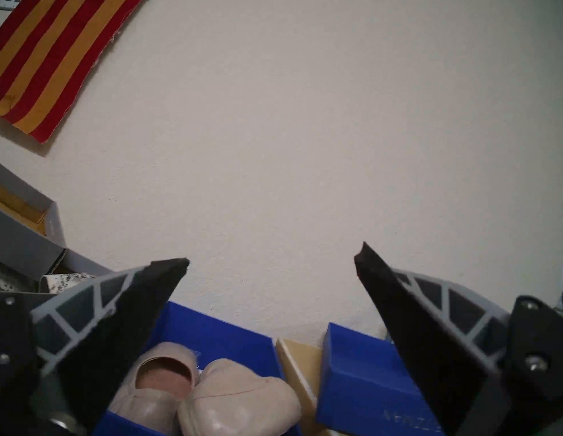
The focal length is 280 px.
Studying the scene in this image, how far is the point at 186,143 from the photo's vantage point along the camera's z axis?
18.95 inches

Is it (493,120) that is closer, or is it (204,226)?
(204,226)

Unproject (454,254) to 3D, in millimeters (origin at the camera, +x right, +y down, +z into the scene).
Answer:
(326, 72, 507)

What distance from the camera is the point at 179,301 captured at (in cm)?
45.2

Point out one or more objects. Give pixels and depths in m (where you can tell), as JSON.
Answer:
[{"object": "beige ballet flats", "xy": [209, 402]}, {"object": "blue shoe box", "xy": [225, 331], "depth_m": 0.382}]

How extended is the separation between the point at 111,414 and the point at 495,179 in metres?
0.696

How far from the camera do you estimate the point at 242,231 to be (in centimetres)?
47.5

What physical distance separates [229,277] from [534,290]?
629mm

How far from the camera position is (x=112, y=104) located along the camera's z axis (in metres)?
0.475

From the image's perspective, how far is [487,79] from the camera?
56.3 cm

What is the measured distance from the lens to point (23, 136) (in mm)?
449

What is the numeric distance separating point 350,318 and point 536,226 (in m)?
0.468

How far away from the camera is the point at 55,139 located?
45.7 centimetres

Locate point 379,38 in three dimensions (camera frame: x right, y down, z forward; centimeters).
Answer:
(21.7, -38.5, 54.4)

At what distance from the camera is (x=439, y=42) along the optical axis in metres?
0.560

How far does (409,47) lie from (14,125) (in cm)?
83.4

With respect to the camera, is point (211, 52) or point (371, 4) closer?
point (211, 52)
